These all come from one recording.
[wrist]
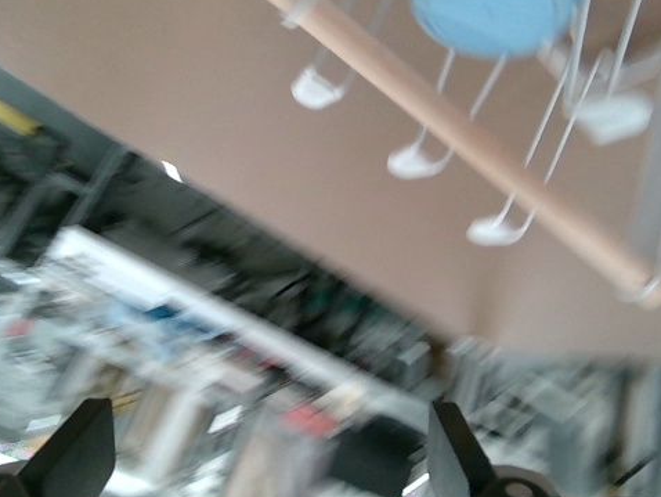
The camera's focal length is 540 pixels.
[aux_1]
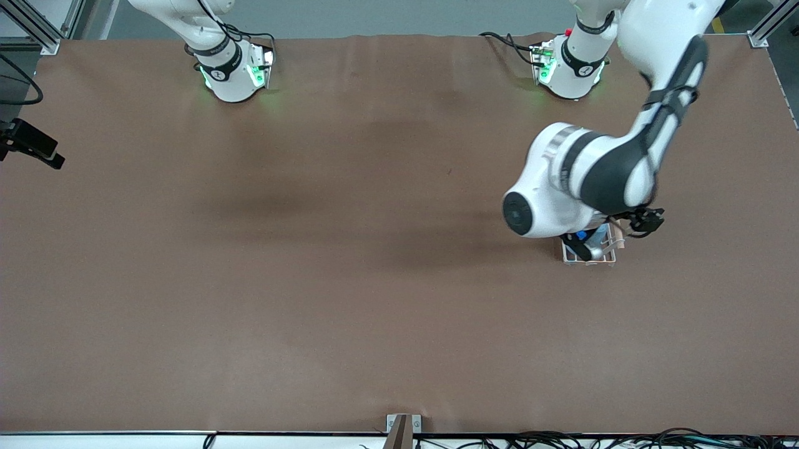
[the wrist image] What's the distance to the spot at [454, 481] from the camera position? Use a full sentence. In camera coordinates, the spot at [454, 481] has a depth of 0.129 meters.
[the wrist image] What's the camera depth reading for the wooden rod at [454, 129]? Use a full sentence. The distance between the camera and the wooden rod at [454, 129] comes out to 0.216 meters.
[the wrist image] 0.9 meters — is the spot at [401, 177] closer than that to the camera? yes
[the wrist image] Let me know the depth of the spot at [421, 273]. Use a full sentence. The depth of the spot at [421, 273] is 0.840 meters.
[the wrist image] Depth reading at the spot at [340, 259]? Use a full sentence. The z-distance from the camera to the spot at [340, 259] is 0.920 meters.
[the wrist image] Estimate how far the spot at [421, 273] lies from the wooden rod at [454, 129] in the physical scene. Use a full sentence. distance from the wooden rod at [454, 129] to the spot at [421, 273] is roughly 0.636 meters
